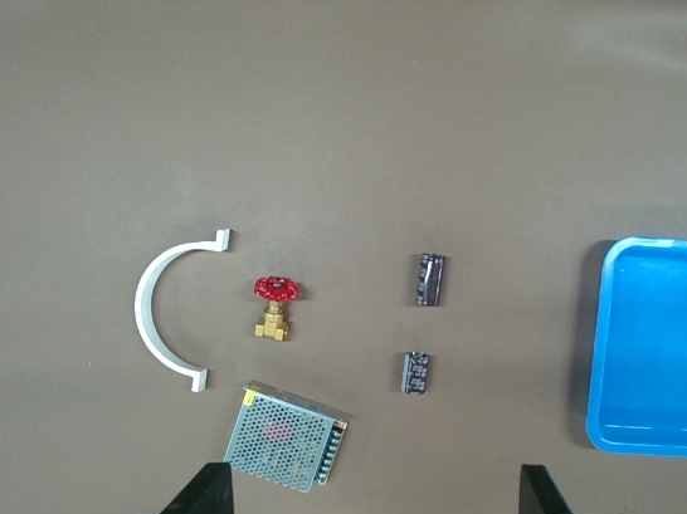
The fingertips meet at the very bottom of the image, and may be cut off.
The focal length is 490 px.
For a student exercise: find the displacement, in the gripper frame, from the fingertips to the red valve at (272,288). Answer in centimetres. Roughly is fine. Leave out the unit. Positive means right and up and forward.
Answer: [-15, +5, +41]
